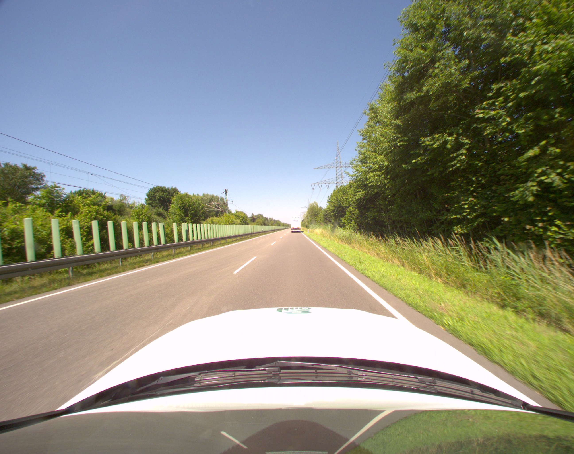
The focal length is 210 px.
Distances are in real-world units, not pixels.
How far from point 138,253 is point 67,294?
470cm

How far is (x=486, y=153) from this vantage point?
6.93m

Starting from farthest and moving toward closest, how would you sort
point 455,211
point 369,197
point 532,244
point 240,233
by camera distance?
point 240,233 → point 369,197 → point 455,211 → point 532,244

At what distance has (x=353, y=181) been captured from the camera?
55.8ft

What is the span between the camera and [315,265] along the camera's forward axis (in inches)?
337

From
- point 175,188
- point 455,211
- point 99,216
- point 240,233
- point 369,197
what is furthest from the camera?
point 175,188

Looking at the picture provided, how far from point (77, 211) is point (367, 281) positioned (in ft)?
45.7

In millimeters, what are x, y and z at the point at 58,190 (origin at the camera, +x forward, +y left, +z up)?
(10198, 11030, 1672)

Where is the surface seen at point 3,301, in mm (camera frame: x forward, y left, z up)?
(4862, 6507, -1690)

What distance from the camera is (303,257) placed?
10959 mm

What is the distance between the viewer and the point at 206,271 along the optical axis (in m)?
7.71

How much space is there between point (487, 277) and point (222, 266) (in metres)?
8.13

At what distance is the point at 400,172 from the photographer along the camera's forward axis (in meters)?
10.8

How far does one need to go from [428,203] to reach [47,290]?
15996 millimetres

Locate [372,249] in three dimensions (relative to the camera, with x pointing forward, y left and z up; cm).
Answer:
(1186, -448, -132)

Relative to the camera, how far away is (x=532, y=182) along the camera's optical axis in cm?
569

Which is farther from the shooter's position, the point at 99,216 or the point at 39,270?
the point at 99,216

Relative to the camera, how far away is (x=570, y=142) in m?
5.02

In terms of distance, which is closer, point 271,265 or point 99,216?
point 271,265

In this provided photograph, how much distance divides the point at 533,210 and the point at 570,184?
84cm

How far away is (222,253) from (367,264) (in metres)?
8.82

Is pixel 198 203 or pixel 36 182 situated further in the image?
pixel 36 182

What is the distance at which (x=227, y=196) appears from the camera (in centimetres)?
5411
